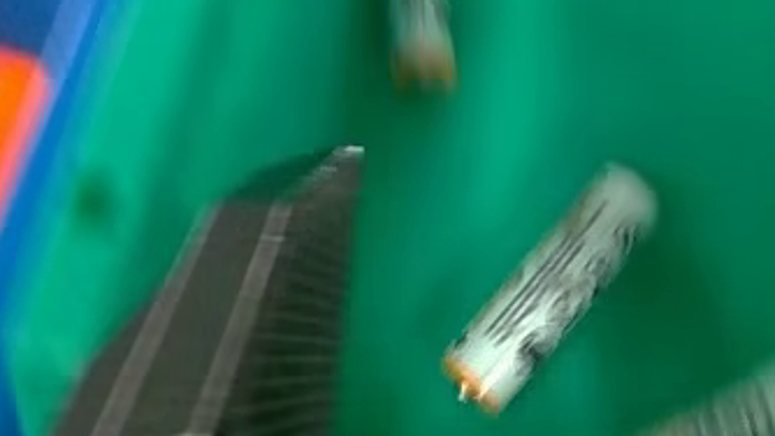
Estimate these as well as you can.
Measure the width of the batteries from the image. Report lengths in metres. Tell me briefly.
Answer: Just about 0.017 m.
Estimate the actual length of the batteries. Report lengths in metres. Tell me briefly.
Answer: About 0.064 m.
